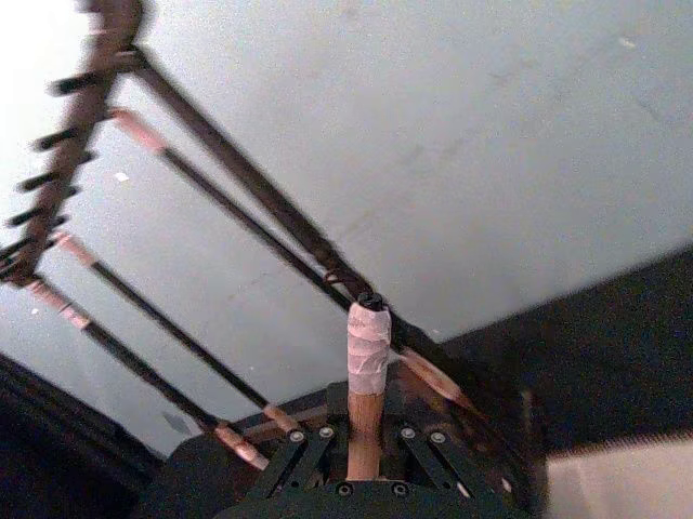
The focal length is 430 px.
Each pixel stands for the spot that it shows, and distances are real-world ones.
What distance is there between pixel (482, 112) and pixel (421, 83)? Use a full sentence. In the real scene, pixel (482, 112) and pixel (421, 83) are separated by 4.8 centimetres, point to point.
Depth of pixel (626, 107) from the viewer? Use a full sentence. The depth of pixel (626, 107) is 27.4 centimetres.
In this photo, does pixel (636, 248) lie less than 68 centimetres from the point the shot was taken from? yes
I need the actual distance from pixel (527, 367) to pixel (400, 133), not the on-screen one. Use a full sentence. The estimated distance from pixel (400, 133) to pixel (527, 367) is 21.2 centimetres.
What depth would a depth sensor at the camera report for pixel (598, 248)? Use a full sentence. From the look of it, pixel (598, 248) is 33.7 centimetres from the camera.
